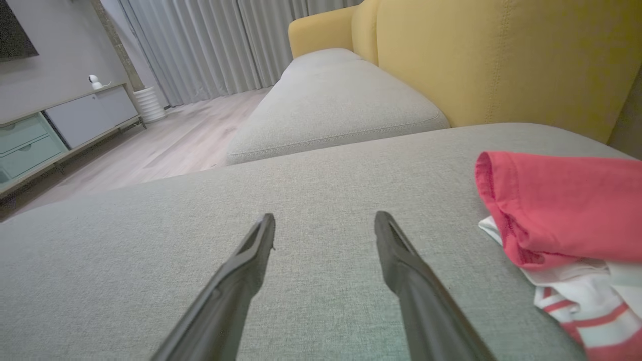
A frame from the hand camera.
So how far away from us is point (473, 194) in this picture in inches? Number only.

9.2

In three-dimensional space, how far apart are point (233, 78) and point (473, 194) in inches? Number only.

149.0

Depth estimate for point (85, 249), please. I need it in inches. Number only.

10.6

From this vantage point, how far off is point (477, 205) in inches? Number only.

8.6

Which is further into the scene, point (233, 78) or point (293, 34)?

point (233, 78)

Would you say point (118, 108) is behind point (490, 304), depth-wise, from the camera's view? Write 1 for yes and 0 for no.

1

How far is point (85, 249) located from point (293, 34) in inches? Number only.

106.4

